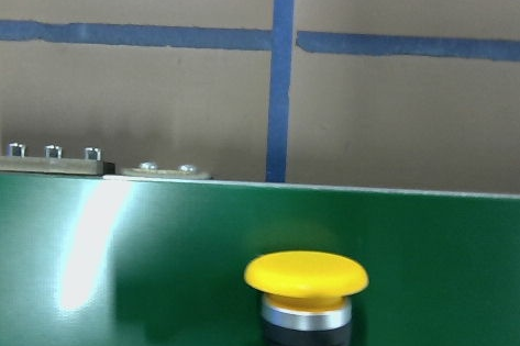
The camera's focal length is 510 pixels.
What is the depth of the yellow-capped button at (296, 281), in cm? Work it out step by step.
Physical span ≈ 4.3 cm
Edge pixels: (246, 281), (367, 281)
Span in the image = 367 − 246 = 121 px
Distance = focal length × physical span ÷ span in the image = 510 × 4.3 ÷ 121 = 18.1 cm
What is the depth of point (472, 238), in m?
0.188
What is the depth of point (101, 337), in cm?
19.1
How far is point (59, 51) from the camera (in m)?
0.254
